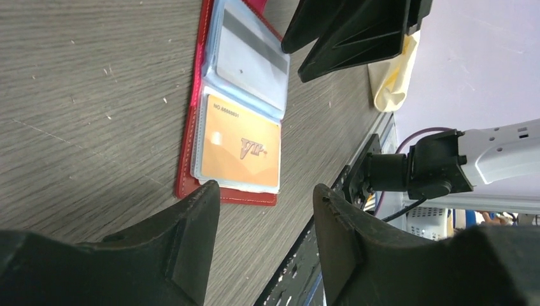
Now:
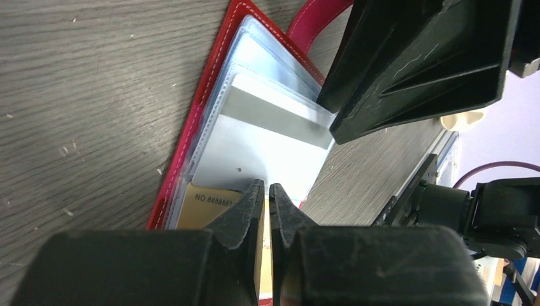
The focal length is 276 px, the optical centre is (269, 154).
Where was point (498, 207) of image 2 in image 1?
[426, 157]
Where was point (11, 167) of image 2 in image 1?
[74, 76]
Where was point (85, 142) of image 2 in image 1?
[116, 68]
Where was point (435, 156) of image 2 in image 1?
[377, 135]
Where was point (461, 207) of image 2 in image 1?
[401, 166]
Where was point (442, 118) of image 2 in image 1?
[375, 101]
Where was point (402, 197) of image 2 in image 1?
[355, 166]
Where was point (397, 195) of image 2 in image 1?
[349, 164]
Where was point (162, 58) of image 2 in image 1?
[160, 20]
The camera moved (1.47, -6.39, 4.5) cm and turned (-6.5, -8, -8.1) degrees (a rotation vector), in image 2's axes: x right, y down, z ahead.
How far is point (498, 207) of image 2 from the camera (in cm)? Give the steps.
Same point in image 1: (426, 157)
Lens distortion: small
With the camera's turn undone = (426, 157) rotated by (6.5, 8, 8.1) degrees = (482, 152)
Parallax in y = 152 - 207 = -55 px
Pixels from centre = 152 - 154 = -2 px
Depth = (focal length * move down - pixels from centre * move ahead) / parallax = (276 * (-6.39) - (-2) * 4.5) / (-55) = (-1763.64 - (-9)) / (-55) = -1754.64 / (-55) = 31.9 cm
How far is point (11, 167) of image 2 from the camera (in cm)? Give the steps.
Same point in image 1: (74, 76)
Lens distortion: small
With the camera's turn undone = (74, 76) rotated by (6.5, 8, 8.1) degrees = (134, 25)
Parallax in y = 25 - 167 = -142 px
Pixels from centre = 25 - 154 = -129 px
Depth = (focal length * move down - pixels from centre * move ahead) / parallax = (276 * (-6.39) - (-129) * 4.5) / (-142) = (-1763.64 - (-580.5)) / (-142) = -1183.14 / (-142) = 8.3 cm
